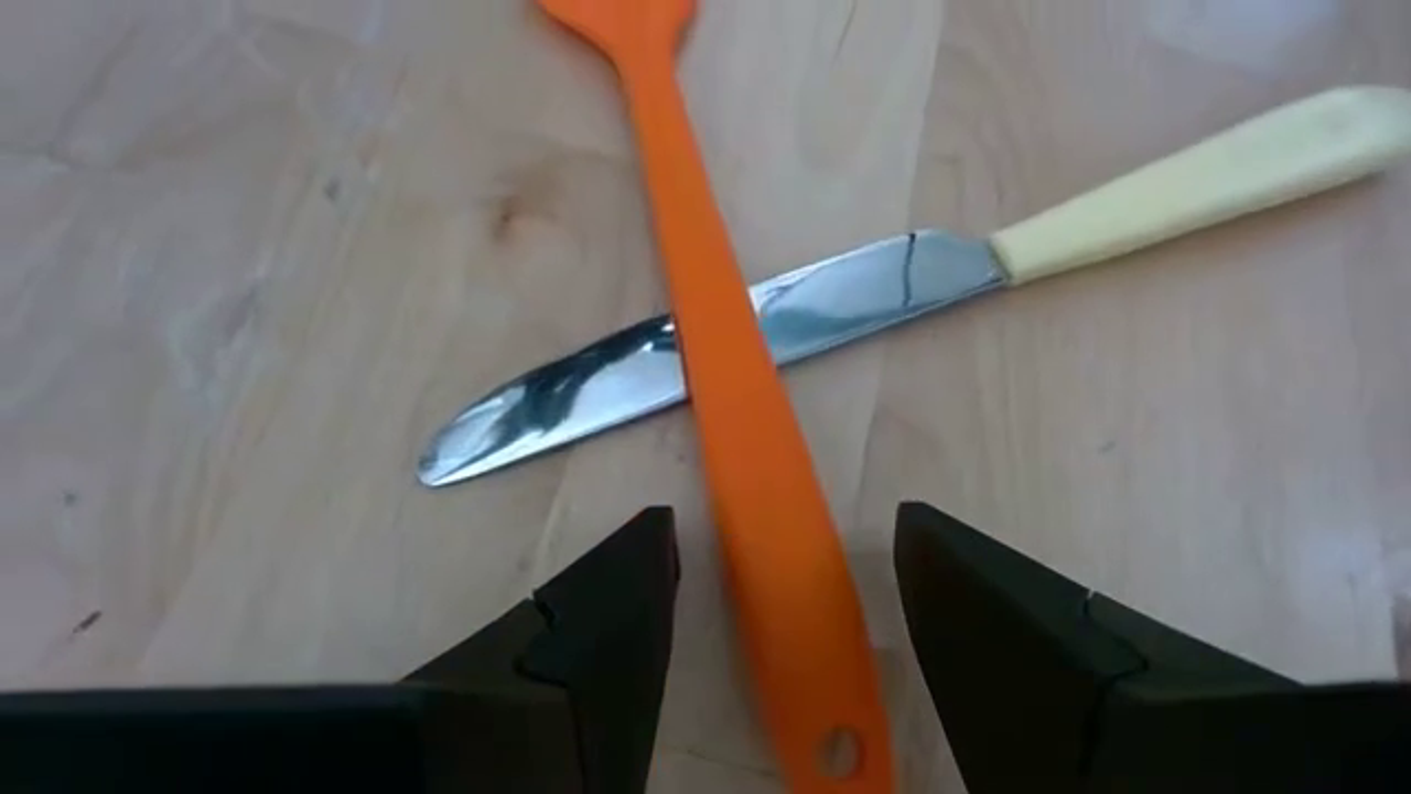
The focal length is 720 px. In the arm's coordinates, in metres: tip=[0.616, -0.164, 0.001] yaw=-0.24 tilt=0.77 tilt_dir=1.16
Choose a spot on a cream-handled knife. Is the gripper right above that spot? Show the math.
Cream-handled knife: pixel (882, 274)
Spot straight below the gripper: (777, 528)
Error right in the picture ≈ 0.016 m
Error up in the picture ≈ 0.040 m
Picture right, in the arm's axes = (cos(yaw), sin(yaw)) = (cos(-0.24), sin(-0.24)) = (0.971, -0.238)
Picture up, in the arm's axes = (-sin(yaw), cos(yaw)) = (0.238, 0.971)
Move = error right × picture right + error up × picture up = 0.016 × (0.971, -0.238) + 0.040 × (0.238, 0.971) = (0.025, 0.035) m
Goal = tip + move = (0.616, -0.164) + (0.025, 0.035) = (0.641, -0.129) m
Distance to move = √(0.025² + 0.035²) = 0.043 m
Lined up (within 0.02 m)? 0.043 ≥ 0.02, so no
